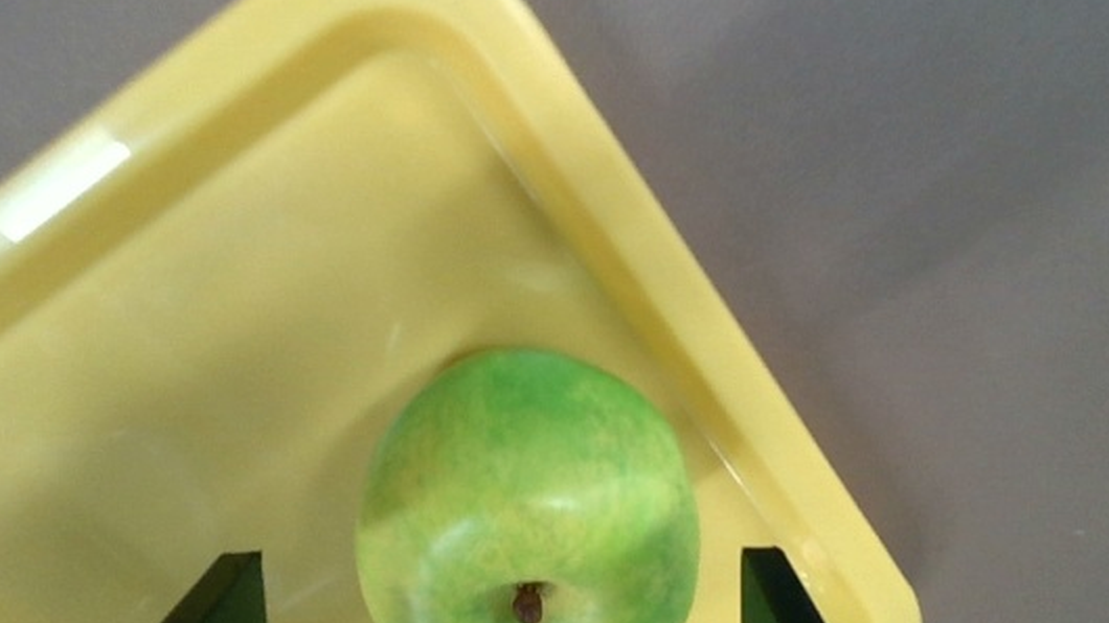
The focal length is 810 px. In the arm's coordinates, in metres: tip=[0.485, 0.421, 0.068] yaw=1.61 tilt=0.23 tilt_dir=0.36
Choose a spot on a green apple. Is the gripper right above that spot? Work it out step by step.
Green apple: at (526, 523)
Spot straight below the gripper: (503, 565)
Gap right in the image ≈ 0.005 m
Gap up in the image ≈ 0.010 m
Image right, in the arm's axes = (cos(yaw), sin(yaw)) = (cos(1.61), sin(1.61)) = (-0.039, 0.999)
Image up, in the arm's axes = (-sin(yaw), cos(yaw)) = (-0.999, -0.039)
Move = gap right · image right + gap up · image up = 0.005 · (-0.039, 0.999) + 0.010 · (-0.999, -0.039) = (-0.010, 0.005) m
New position = tip + move = (0.485, 0.421) + (-0.010, 0.005) = (0.475, 0.426) m
Length of the move = √((-0.010)² + 0.005²) = 0.011 m
Lined up (within 0.02 m)? 0.011 < 0.02, so yes
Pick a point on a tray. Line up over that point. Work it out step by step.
Tray: at (155, 352)
Spot straight below the gripper: (503, 565)
Gap right in the image ≈ -0.088 m
Gap up in the image ≈ 0.022 m
Image right, in the arm's axes = (cos(yaw), sin(yaw)) = (cos(1.61), sin(1.61)) = (-0.039, 0.999)
Image up, in the arm's axes = (-sin(yaw), cos(yaw)) = (-0.999, -0.039)
Move = gap right · image right + gap up · image up = -0.088 · (-0.039, 0.999) + 0.022 · (-0.999, -0.039) = (-0.019, -0.089) m
New position = tip + move = (0.485, 0.421) + (-0.019, -0.089) = (0.466, 0.332) m
Length of the move = √((-0.019)² + (-0.089)²) = 0.091 m
Lined up before moving (within 0.02 m)? 0.091 ≥ 0.02, so no
